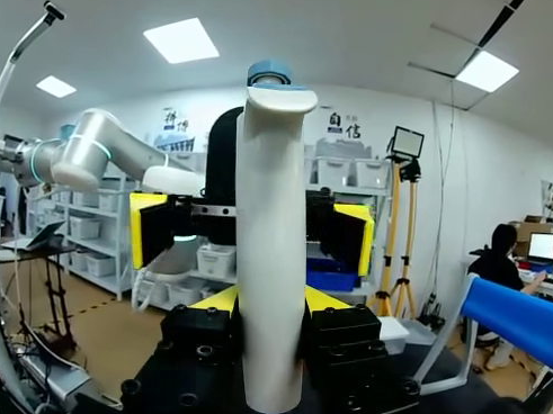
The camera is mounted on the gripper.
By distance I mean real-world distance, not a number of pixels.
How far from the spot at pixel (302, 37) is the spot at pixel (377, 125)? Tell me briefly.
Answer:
Estimated: 1.25 m.
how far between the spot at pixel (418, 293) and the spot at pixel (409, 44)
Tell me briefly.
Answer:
About 2.51 m.
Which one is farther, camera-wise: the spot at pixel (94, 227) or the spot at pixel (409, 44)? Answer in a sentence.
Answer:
The farther one is the spot at pixel (94, 227).
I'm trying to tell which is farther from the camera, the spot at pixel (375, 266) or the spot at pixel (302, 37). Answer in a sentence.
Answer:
The spot at pixel (375, 266) is the more distant one.
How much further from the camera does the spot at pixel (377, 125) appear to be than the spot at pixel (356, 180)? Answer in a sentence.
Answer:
The spot at pixel (377, 125) sits 0.47 m further back.
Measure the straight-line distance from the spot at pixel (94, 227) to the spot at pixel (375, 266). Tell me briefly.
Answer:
approx 3.40 m
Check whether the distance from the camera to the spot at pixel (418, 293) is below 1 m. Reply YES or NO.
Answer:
NO
